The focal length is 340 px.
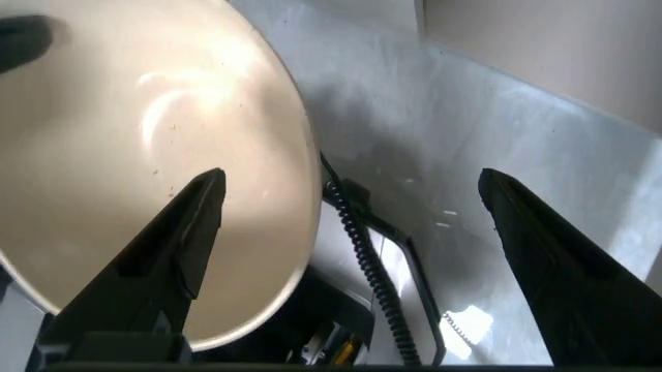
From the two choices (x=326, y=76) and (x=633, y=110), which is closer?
(x=633, y=110)

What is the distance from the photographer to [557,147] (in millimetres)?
596

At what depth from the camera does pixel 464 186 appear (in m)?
0.648

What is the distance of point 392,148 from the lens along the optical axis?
26.89 inches

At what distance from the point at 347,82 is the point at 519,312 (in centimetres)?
55.7

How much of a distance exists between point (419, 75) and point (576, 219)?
0.381 meters

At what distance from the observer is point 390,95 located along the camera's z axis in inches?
26.56

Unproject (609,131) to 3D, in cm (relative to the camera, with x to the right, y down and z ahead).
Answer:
(47.1, -9.3, 57.1)

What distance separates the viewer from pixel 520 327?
2.089 ft

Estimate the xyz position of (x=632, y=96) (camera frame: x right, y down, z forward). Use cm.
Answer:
(40.9, -12.2, 45.9)

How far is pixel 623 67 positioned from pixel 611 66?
0.51 inches

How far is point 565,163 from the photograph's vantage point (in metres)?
0.594

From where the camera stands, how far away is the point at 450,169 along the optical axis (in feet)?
2.142

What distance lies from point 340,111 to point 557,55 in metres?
0.378

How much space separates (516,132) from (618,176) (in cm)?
17.4

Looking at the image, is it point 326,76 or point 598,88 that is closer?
point 598,88

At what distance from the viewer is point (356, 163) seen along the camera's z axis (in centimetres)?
70.8

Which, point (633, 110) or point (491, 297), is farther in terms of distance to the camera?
point (491, 297)

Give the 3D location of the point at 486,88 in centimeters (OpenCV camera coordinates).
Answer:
(28.6, -18.1, 62.2)

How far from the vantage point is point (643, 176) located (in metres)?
0.562

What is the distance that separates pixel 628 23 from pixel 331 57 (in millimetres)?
471
